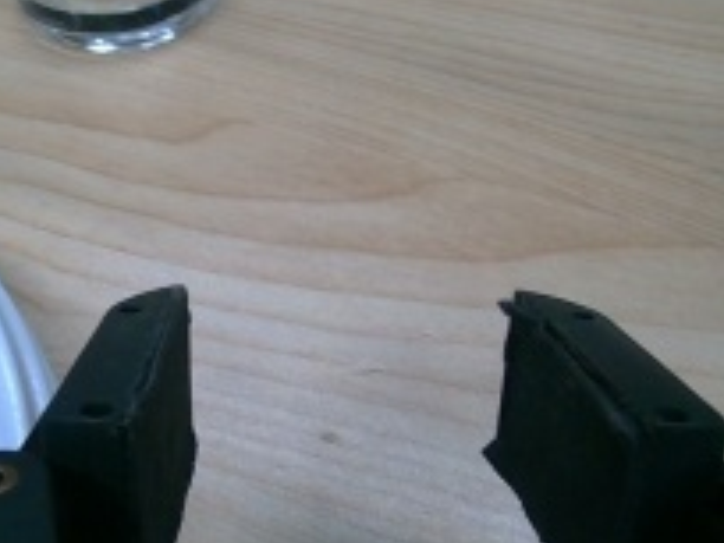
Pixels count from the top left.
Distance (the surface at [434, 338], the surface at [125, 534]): 9 centimeters.
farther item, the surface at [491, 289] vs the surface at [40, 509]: The surface at [491, 289].
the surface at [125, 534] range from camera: 7 centimeters.
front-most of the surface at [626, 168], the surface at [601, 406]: The surface at [601, 406].
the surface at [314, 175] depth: 18 centimeters.
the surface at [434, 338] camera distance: 15 centimeters.
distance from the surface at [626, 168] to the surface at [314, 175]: 7 centimeters.
